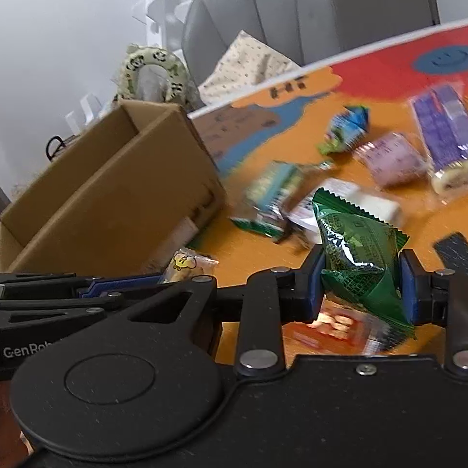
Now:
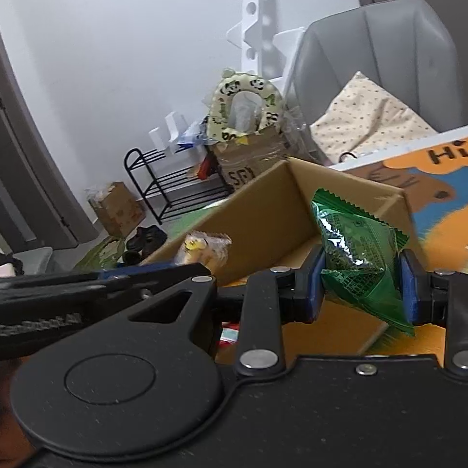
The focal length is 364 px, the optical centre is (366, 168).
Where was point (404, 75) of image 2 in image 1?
[286, 29]
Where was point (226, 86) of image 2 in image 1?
[131, 61]
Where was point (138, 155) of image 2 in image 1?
[58, 142]
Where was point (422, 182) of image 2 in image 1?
[255, 115]
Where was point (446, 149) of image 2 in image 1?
[287, 85]
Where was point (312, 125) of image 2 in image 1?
[200, 87]
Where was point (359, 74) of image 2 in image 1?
[242, 33]
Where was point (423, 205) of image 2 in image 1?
[249, 134]
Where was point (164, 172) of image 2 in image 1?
hidden
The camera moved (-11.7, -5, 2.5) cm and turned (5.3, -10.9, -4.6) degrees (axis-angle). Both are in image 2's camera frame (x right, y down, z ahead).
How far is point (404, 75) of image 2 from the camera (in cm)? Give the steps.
In image 1: (286, 29)
Lens distortion: too large to triangulate
Depth by eye: about 102.6 cm
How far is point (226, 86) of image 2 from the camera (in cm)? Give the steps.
In image 1: (131, 61)
Lens distortion: too large to triangulate
Depth by eye: about 155.1 cm
